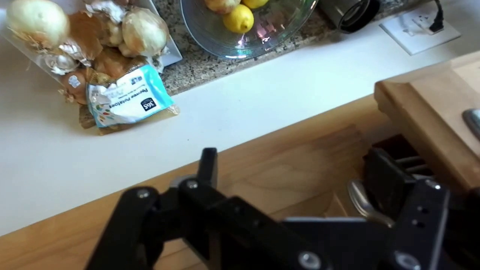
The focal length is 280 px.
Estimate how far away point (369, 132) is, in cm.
18.7
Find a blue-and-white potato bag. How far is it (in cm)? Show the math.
Position in the image: (124, 102)
Endpoints: (90, 111), (163, 85)
Size in the image = √((163 − 90)² + (111 − 85)²) = 77 px
Real size ≈ 16.3 cm
Distance = focal length × real size / size in the image = 280 × 16.3 / 77 = 59.3 cm
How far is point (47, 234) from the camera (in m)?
0.19
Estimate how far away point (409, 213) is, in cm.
9.0
